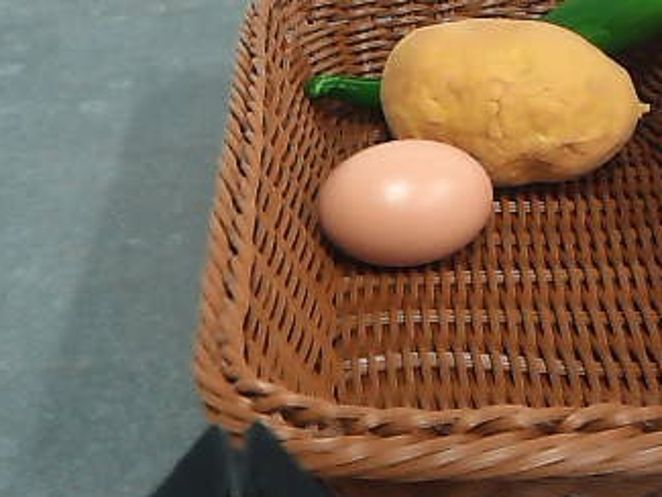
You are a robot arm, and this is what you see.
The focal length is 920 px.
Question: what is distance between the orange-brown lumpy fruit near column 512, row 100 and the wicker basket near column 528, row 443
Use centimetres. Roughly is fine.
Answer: 16

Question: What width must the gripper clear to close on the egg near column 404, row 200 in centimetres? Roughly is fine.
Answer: 6

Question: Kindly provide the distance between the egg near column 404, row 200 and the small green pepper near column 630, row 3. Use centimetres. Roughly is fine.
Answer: 14

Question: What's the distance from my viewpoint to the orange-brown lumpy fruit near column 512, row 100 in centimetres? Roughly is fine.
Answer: 33

